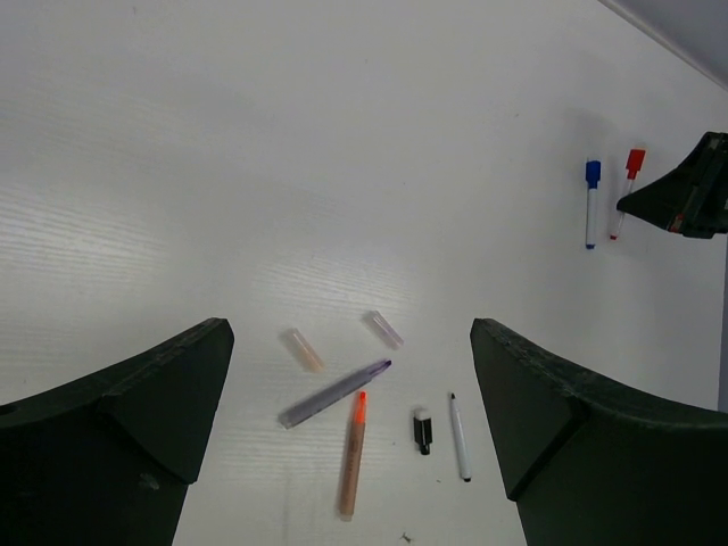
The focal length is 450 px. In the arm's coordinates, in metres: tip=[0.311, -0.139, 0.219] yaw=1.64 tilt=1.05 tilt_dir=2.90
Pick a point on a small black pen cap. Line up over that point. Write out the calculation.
Small black pen cap: pixel (423, 421)
Going straight down, the gripper lands at: (231, 322)
Gap right in the picture ≈ 0.169 m
Gap up in the picture ≈ -0.092 m
Picture right, in the arm's axes = (cos(yaw), sin(yaw)) = (cos(1.64), sin(1.64)) = (-0.069, 0.998)
Picture up, in the arm's axes = (-sin(yaw), cos(yaw)) = (-0.998, -0.069)
Move = gap right × picture right + gap up × picture up = 0.169 × (-0.069, 0.998) + (-0.092) × (-0.998, -0.069) = (0.080, 0.175) m
Goal = tip + move = (0.311, -0.139) + (0.080, 0.175) = (0.391, 0.036) m
Distance to move = √(0.080² + 0.175²) = 0.192 m
Lined up to begin with (within 0.02 m)? 0.192 ≥ 0.02, so no
